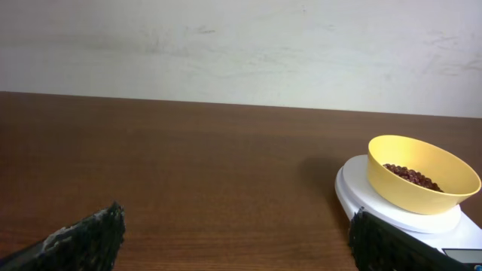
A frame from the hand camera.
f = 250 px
After flipping this image so left swaps with right, is the pale-yellow bowl at (402,150) on the left or right?
Left.
In the picture, is moving to the white scale at (447,230) from the centre a move towards or away from the left edge?
Away from.
